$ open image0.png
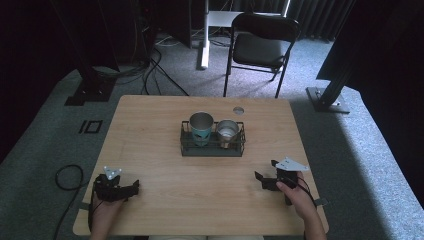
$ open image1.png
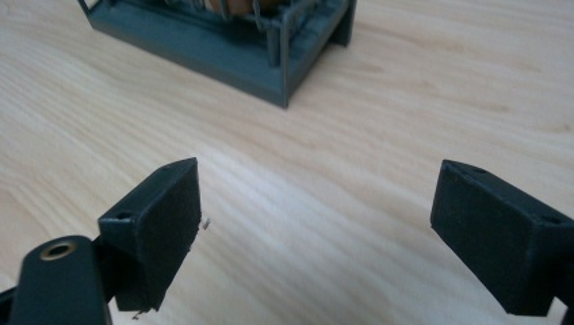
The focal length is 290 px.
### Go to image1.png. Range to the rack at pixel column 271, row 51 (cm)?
18.6 cm

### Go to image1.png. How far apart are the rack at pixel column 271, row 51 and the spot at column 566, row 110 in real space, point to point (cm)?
18.9 cm

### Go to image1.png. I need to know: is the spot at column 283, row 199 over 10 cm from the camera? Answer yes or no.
yes

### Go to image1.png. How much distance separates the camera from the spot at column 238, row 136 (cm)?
18.3 cm

